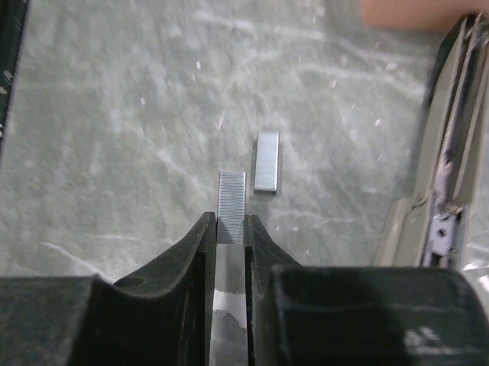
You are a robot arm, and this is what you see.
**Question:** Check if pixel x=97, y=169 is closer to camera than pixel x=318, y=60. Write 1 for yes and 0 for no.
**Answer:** 1

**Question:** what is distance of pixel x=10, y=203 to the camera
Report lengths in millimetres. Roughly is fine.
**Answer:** Around 177 millimeters.

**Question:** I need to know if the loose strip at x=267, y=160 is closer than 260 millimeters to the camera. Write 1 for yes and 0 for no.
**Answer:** 1

